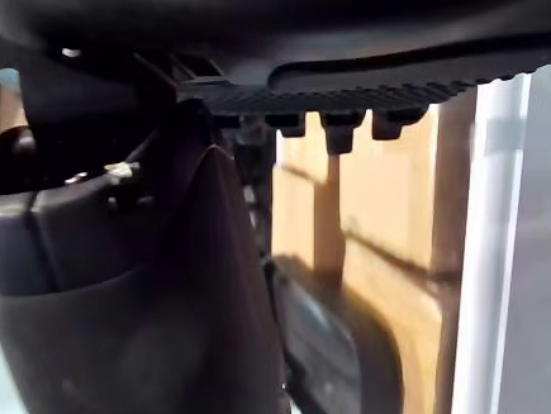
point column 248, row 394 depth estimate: 8 centimeters
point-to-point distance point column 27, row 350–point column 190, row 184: 3 centimeters
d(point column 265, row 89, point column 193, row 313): 4 centimeters
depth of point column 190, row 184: 6 centimeters
